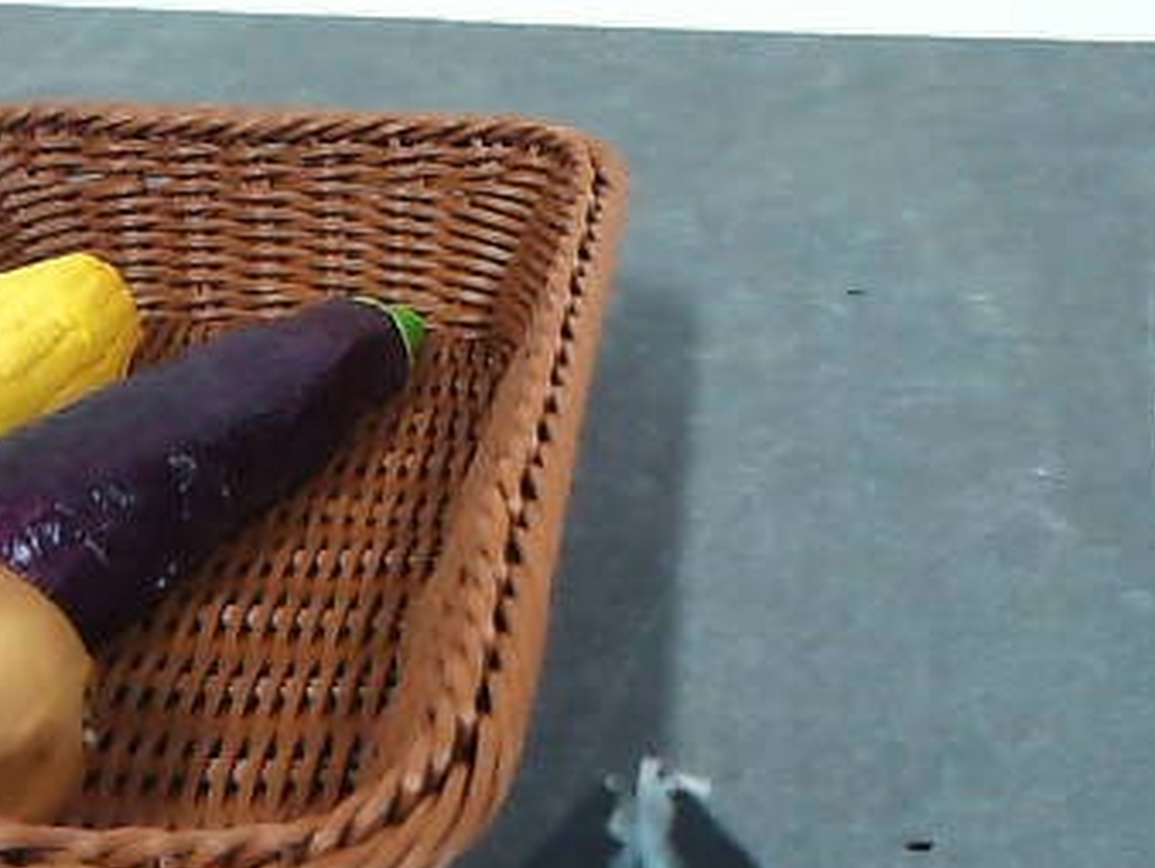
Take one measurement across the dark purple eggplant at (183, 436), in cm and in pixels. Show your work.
True size ≈ 4.0 cm
Opposite edges: (133, 374), (249, 517)
Size in the image = √((249 − 133)² + (517 − 374)²) = 184 px
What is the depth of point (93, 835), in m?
0.204
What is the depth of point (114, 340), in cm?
37.7
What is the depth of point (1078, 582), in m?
0.363
